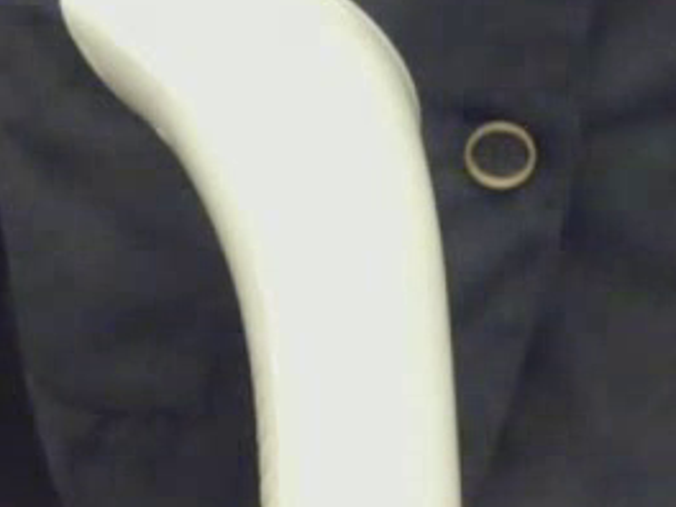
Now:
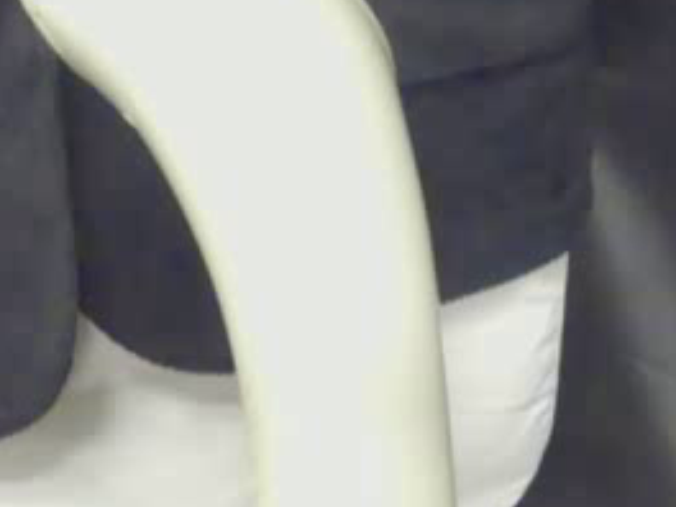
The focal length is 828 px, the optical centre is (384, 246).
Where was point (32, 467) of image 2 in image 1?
out of view
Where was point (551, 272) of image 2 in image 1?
out of view
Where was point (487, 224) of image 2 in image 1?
out of view
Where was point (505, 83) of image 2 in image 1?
out of view
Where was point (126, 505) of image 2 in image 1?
out of view
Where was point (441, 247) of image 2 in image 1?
out of view
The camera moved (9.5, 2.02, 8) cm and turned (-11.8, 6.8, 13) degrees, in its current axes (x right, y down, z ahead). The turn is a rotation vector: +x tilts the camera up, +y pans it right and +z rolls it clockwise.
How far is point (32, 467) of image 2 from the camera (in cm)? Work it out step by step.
Match in image 1: out of view, so can't triangulate
Depth by eye ≈ 25.8 cm
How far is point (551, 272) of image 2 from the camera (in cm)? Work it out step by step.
Match in image 1: out of view, so can't triangulate
Depth by eye ≈ 29.2 cm
